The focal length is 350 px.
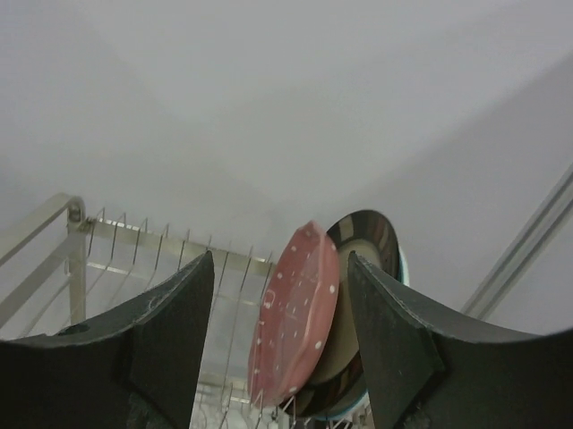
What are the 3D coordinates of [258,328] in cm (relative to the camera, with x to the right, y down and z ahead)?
(-3.3, 14.2, 43.7)

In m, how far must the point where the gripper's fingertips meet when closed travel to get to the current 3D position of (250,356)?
0.328

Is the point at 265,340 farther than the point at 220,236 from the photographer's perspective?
No

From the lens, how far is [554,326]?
0.487 m

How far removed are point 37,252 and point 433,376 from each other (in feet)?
2.159

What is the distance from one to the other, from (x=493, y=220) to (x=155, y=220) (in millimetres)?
519

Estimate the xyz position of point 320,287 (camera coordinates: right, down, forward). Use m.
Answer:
(0.029, 0.060, 0.292)

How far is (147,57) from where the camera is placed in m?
0.416

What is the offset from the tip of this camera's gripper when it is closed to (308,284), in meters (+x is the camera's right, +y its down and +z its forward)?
(0.023, 0.043, 0.172)

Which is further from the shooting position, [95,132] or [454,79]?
[95,132]

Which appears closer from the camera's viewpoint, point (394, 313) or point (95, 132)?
point (394, 313)

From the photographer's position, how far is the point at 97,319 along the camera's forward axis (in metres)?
0.084

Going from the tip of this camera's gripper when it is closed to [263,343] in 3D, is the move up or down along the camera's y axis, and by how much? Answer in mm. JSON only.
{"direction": "down", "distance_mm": 133}

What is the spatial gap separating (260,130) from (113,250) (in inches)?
11.74

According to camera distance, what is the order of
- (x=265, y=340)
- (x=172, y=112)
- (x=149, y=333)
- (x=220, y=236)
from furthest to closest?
(x=220, y=236), (x=172, y=112), (x=265, y=340), (x=149, y=333)

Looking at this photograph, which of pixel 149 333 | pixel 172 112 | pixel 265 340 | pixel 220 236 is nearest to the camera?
pixel 149 333

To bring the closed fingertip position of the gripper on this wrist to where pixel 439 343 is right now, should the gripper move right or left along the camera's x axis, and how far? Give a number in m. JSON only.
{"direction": "right", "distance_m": 0.030}

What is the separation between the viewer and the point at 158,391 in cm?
8.5

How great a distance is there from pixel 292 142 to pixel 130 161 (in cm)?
22.5

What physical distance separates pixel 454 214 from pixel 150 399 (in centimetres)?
53.5

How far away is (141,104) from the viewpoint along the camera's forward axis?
0.443 meters

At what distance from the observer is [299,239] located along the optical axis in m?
0.405

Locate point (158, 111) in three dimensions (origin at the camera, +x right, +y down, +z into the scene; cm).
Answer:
(-16.2, -13.4, 44.8)

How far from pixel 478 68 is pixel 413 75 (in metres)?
0.080

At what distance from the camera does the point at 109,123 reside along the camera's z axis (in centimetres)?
45.6

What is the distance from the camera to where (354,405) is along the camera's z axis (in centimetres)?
27.8

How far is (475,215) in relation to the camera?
53.1 centimetres
